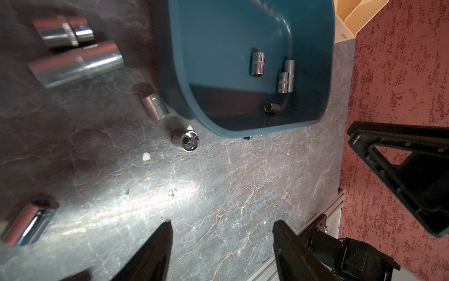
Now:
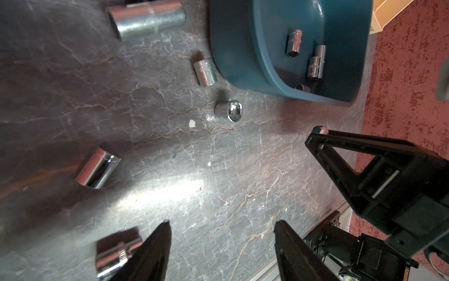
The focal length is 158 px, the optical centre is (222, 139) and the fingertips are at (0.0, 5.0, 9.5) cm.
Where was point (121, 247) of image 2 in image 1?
out of view
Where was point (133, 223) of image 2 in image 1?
[84, 266]
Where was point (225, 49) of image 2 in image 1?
[168, 86]
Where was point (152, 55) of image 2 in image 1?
[92, 96]
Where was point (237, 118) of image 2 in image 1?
[194, 147]
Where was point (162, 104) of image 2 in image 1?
[109, 143]
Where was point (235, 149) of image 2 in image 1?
[200, 173]
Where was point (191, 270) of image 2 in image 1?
out of view
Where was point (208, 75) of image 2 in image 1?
[157, 109]
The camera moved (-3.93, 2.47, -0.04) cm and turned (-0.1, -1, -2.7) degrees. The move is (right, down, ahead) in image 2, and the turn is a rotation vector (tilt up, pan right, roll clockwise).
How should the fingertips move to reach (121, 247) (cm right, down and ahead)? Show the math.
Match in image 1: out of view, so can't triangulate
Depth: about 11.2 cm
Right of the camera: about -7.2 cm
Down from the camera: about 7.2 cm
From the fingertips = (right, down, depth) - fingertips = (-7.2, 7.2, 11.2) - (0.0, 5.0, 9.5) = (-7.2, 2.2, 1.7) cm
Between the fingers? no
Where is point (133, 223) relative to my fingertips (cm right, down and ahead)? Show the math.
Match in image 1: (84, 266)
Lens distortion: small
With the camera's turn undone = (84, 266) rotated by (0.1, 1, 2.7) degrees = (83, 257)
Disparity in x = 83 - 133 = -50 px
Pixels from centre = 83 - 222 = -139 px
Depth = (focal length * move right - pixels from centre * move ahead) / disparity = (158 * (-3.93) - (-139) * (-0.04)) / (-50) = (-620.94 - 5.56) / (-50) = -626.5 / (-50) = 12.5 cm
Right of the camera: about -7.1 cm
Down from the camera: about 6.2 cm
From the fingertips = (right, down, depth) - fingertips = (-7.1, 6.2, 12.5) - (0.0, 5.0, 9.5) = (-7.1, 1.2, 3.0) cm
Between the fingers? no
